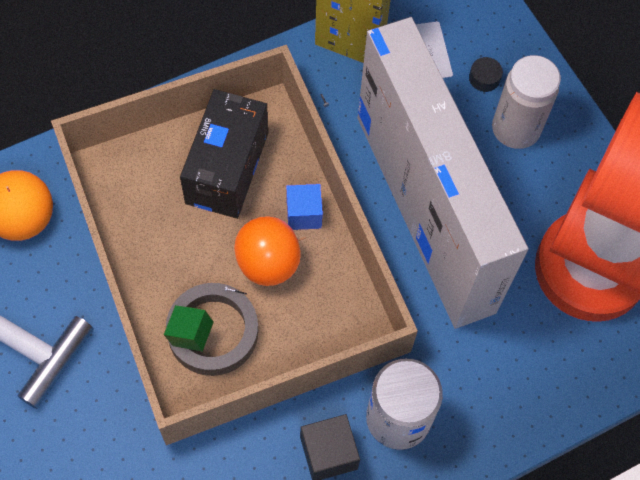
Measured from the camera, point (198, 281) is 1.3 meters away.
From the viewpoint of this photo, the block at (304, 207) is 1.3 meters away.
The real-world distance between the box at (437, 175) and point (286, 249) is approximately 0.2 meters.
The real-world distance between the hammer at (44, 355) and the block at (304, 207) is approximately 0.3 meters.
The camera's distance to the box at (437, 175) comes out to 1.2 meters.
